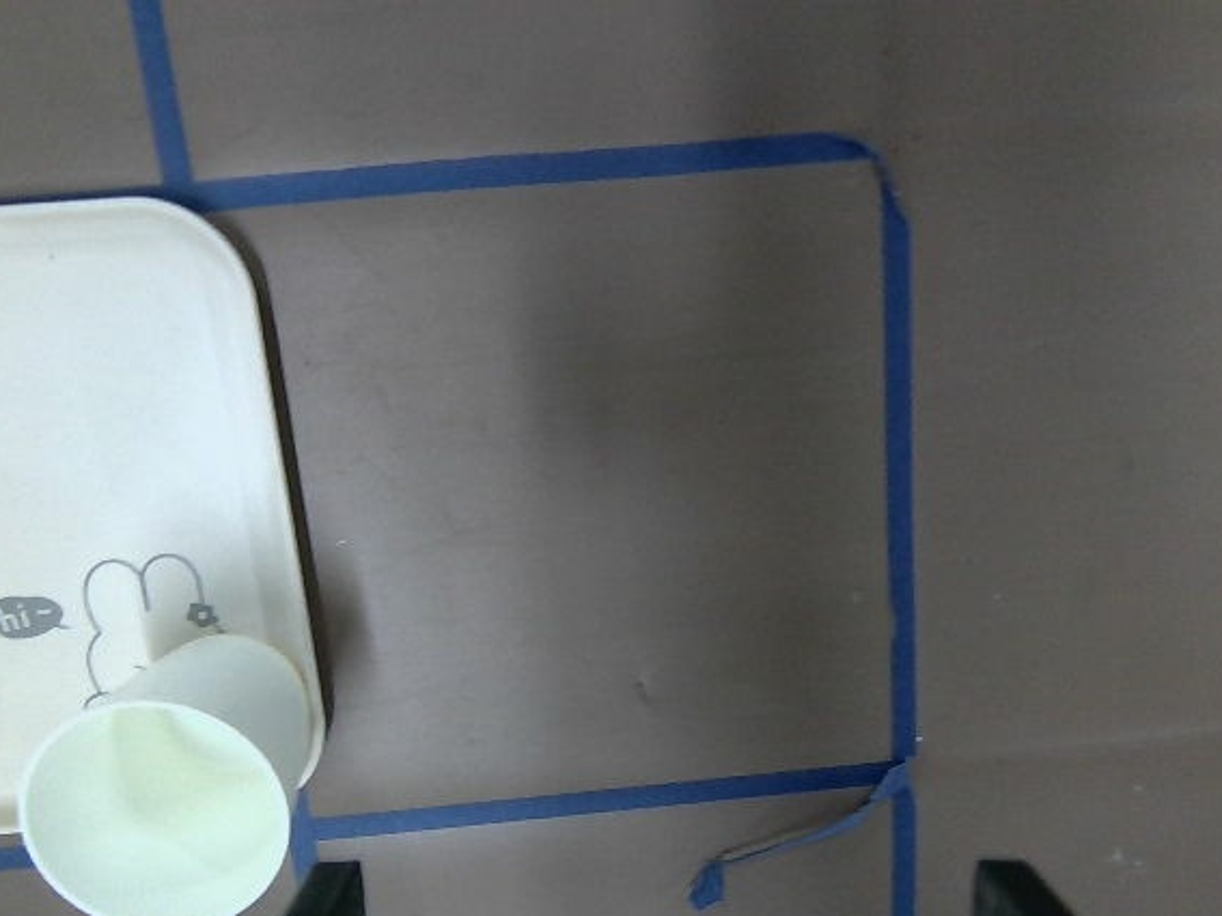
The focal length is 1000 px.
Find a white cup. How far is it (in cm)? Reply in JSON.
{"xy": [156, 798], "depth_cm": 35.2}
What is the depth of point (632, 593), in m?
0.375
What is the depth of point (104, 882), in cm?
31.1
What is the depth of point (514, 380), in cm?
35.3
